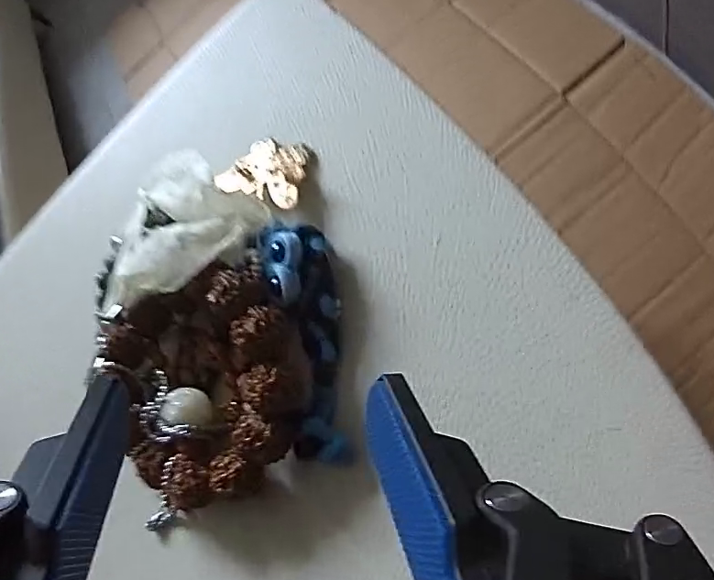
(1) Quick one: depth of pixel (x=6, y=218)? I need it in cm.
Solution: Its depth is about 64.4 cm.
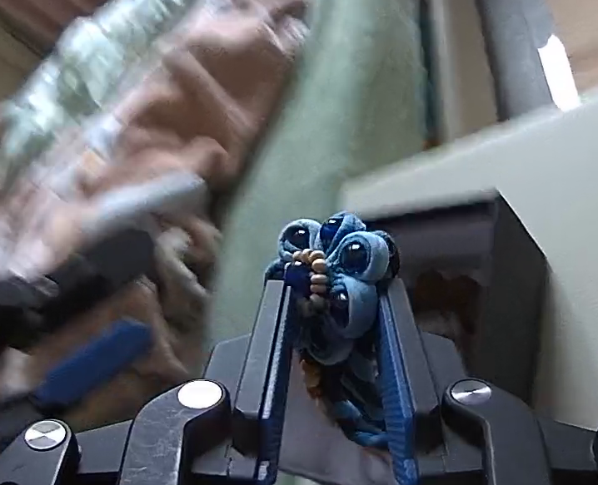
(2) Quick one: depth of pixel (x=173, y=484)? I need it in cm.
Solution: Its depth is about 6.4 cm.
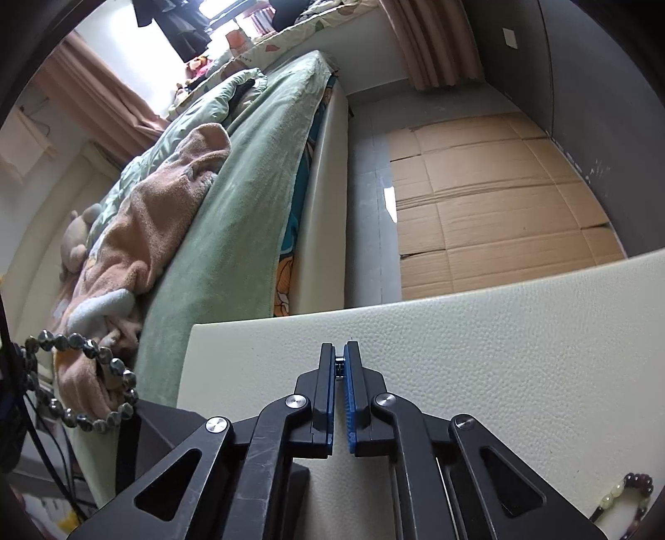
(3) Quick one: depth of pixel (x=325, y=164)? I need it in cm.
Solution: Its depth is about 59.2 cm.
